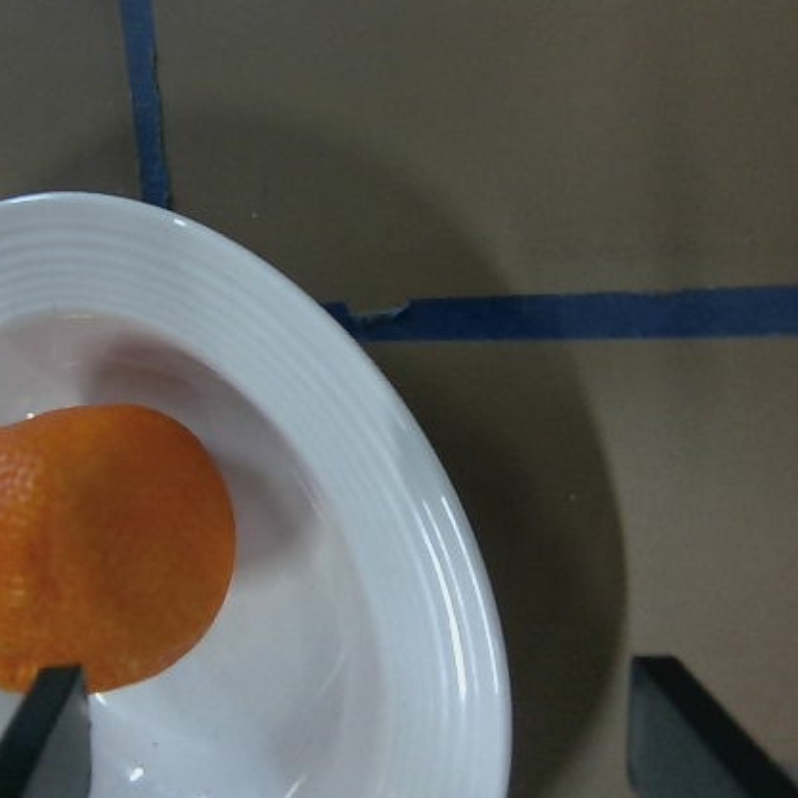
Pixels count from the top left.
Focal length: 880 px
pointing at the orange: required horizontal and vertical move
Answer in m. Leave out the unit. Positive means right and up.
[-0.058, 0.020]
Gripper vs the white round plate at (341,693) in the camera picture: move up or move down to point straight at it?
down
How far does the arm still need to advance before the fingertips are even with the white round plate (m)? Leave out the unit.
0.065
